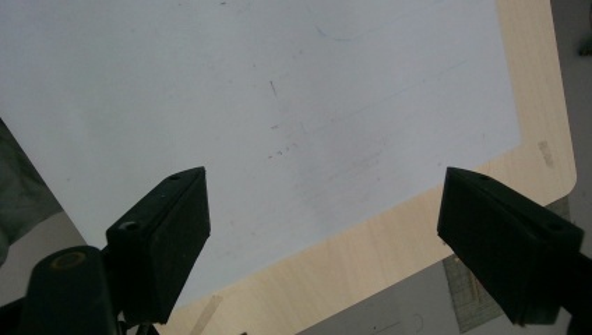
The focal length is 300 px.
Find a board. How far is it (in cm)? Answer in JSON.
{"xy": [245, 105], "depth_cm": 30.4}
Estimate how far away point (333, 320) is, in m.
1.11
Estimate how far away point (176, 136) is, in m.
0.30
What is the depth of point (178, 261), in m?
0.08
